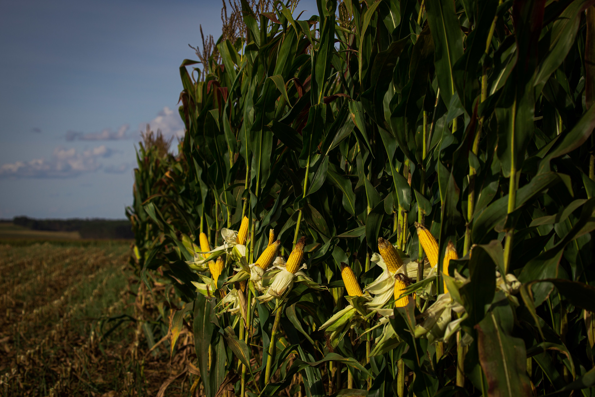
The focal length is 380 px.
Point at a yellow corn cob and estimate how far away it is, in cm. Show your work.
Location: (447, 259)
Edge pixels: (444, 293), (451, 241)
Apparent span = √((451 - 444)² + (293 - 241)²) = 52 px
Physical span ≈ 15.0 cm
Depth = focal length · physical span / apparent span = 380 · 15.0 / 52 = 109.6 cm
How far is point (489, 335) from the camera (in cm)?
96.4
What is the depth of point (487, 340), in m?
0.962
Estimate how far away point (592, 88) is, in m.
1.141
